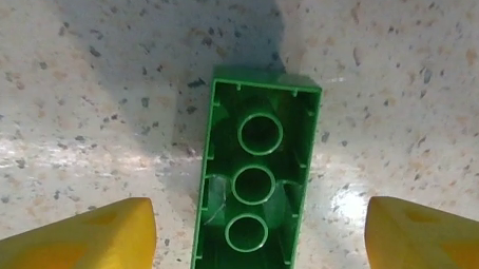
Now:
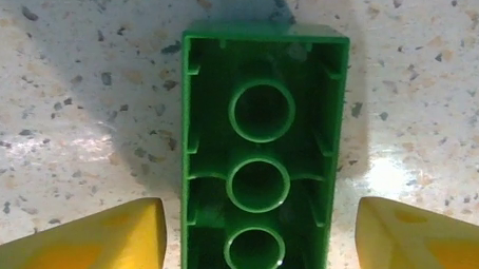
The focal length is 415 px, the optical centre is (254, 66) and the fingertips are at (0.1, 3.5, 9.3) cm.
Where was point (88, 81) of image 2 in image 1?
[131, 103]
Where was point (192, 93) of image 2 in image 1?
[213, 118]
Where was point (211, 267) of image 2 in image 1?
[211, 247]
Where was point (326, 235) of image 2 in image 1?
[298, 224]
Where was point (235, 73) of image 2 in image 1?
[243, 106]
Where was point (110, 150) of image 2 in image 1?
[141, 155]
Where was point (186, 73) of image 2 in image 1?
[212, 105]
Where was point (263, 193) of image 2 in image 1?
[255, 191]
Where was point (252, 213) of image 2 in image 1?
[247, 204]
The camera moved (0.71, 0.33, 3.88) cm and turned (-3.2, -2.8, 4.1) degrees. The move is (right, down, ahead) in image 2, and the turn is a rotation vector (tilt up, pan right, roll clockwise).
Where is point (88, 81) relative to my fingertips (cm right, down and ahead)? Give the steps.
Same point in image 1: (131, 103)
Lens distortion: small
With the camera's turn undone = (131, 103) rotated by (3.2, 2.8, -4.1) degrees = (155, 87)
Shift in x = 155 − 88 = 67 px
Pixels from centre = 155 − 254 = -99 px
Depth = (focal length × move right − pixels from centre × move ahead) / shift = (415 × 0.71 − (-99) × 3.88) / 67 = (294.65 − (-384.12)) / 67 = 678.77 / 67 = 10.1 cm
Right of the camera = (x − centre x) × depth / focal length = (88 − 254) × 10.1 / 415 = -4.0 cm
Down from the camera = (y − centre y) × depth / focal length = (81 − 66) × 10.1 / 415 = 0.4 cm
From the fingertips = (right, down, depth) − fingertips = (-4.0, 0.4, 10.1) − (0.1, 3.5, 9.3) = (-4.1, -3.1, 0.8) cm
Would the fingertips close on that exact spot? no
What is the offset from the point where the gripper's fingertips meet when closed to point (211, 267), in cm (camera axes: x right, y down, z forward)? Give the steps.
Same point in image 1: (211, 247)
Lens distortion: small
With the camera's turn undone = (211, 247) rotated by (3.2, 2.8, -4.1) degrees = (244, 221)
Shift in y = 221 − 267 = -46 px
Pixels from centre = 221 − 66 = 155 px
Depth = (focal length × move down − pixels from centre × move ahead) / shift = (415 × 0.33 − 155 × 3.88) / (-46) = (136.95 − 601.4) / (-46) = -464.45 / (-46) = 10.1 cm
Right of the camera = (x − centre x) × depth / focal length = (211 − 254) × 10.1 / 415 = -1.0 cm
Down from the camera = (y − centre y) × depth / focal length = (267 − 66) × 10.1 / 415 = 4.9 cm
From the fingertips = (right, down, depth) − fingertips = (-1.0, 4.9, 10.1) − (0.1, 3.5, 9.3) = (-1.1, 1.4, 0.8) cm
Would the fingertips close on that exact spot? maybe
